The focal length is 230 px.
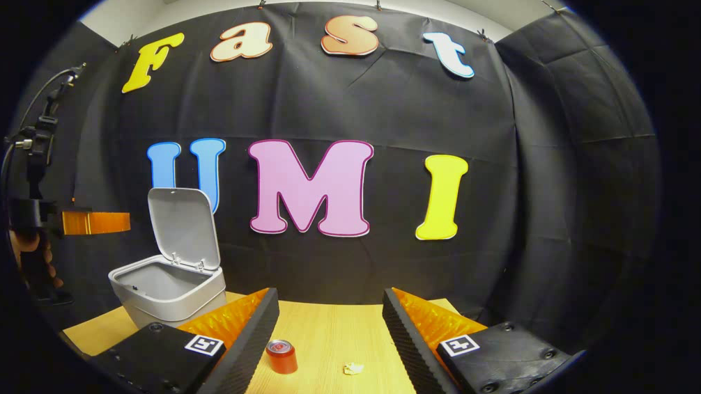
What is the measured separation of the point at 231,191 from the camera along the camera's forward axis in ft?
1.932

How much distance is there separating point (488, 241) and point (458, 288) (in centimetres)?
23.5

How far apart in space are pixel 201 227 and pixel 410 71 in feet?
2.543

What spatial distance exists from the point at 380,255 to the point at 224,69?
0.862m

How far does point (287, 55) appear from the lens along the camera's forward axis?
55.6cm

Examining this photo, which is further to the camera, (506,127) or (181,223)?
(506,127)

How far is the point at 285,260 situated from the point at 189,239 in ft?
1.102

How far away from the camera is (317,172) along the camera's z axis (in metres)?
0.603

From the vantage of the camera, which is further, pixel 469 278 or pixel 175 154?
pixel 469 278

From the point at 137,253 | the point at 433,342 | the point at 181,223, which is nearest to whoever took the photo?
the point at 433,342

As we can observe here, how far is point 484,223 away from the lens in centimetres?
69.5

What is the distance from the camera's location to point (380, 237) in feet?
2.161

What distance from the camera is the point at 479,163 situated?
0.664 m

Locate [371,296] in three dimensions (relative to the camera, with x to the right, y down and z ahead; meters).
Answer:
(0.084, 0.395, 0.704)

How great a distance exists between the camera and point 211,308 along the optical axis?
1.006 feet

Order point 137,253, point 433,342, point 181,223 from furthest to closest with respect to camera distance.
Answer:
point 137,253 > point 181,223 > point 433,342

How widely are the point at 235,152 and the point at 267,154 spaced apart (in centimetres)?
10.5

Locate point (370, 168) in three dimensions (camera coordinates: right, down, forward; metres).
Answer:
(0.057, -0.092, 0.619)

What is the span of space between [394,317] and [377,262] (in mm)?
587

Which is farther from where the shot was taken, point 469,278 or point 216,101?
point 469,278

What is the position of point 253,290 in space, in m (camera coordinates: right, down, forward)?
(-0.335, 0.382, 0.668)

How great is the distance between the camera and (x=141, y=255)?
1.687 feet

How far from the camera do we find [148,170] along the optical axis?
51.6 cm
